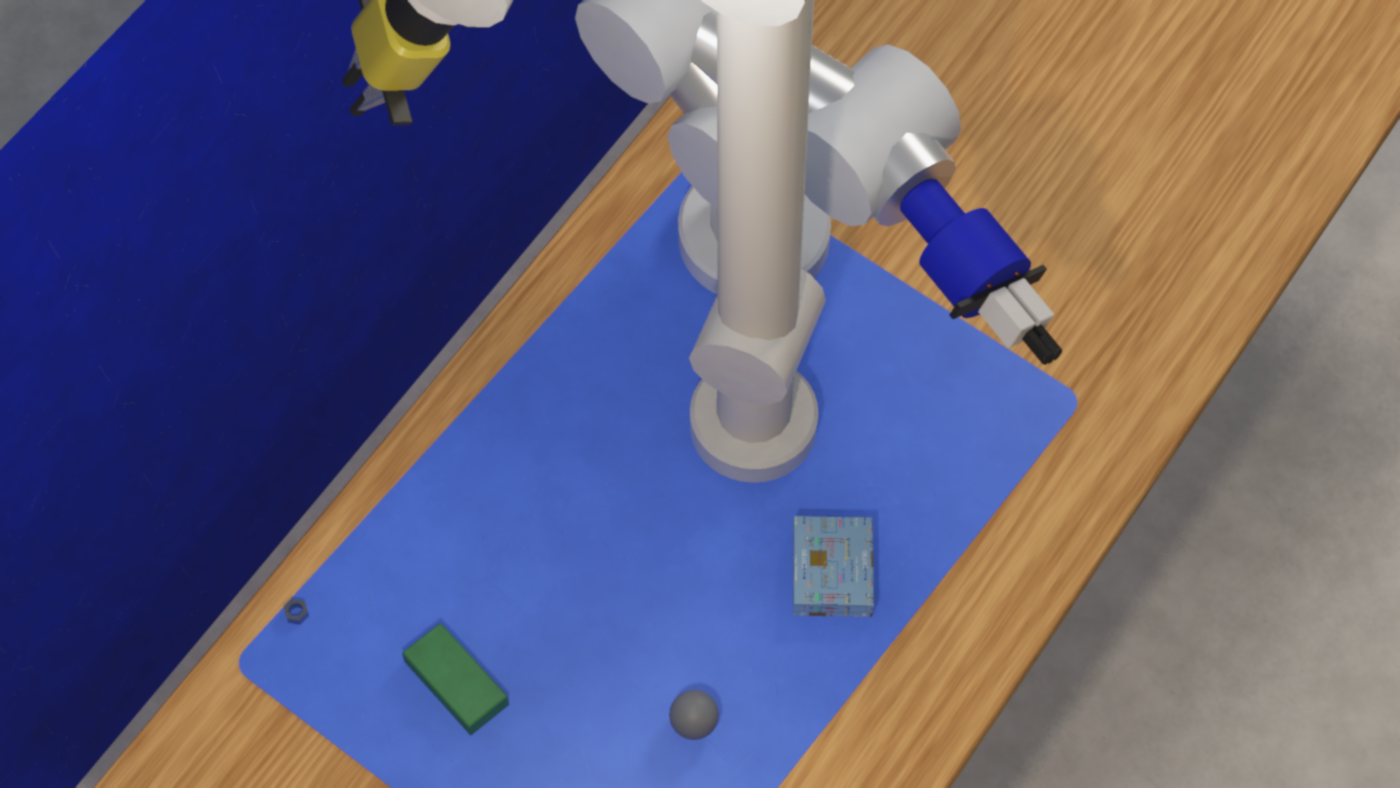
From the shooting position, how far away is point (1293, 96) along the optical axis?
2.589 m

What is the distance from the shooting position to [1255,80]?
102.29 inches

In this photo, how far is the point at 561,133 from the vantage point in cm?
317.3

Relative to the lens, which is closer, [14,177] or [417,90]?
[14,177]

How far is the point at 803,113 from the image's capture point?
1.938 meters

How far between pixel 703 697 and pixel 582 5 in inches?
23.94

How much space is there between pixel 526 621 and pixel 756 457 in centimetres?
25.2

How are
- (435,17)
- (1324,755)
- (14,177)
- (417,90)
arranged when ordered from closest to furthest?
(435,17) → (14,177) → (417,90) → (1324,755)

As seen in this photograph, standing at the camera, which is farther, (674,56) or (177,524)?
(177,524)

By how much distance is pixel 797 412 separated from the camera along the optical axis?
7.804 feet

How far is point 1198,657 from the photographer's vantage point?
3016 mm

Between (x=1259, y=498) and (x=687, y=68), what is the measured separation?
1.140 metres

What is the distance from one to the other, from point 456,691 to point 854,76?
635 mm

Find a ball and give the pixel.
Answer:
[694,714]

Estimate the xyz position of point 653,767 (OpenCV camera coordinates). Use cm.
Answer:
(-4.0, 32.0, 225.4)

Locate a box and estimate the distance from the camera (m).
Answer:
[833, 566], 2.314 m

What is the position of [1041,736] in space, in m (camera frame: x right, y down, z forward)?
(0.386, 0.387, 2.970)

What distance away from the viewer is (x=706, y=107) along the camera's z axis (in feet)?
7.554

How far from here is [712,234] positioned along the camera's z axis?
8.097 feet
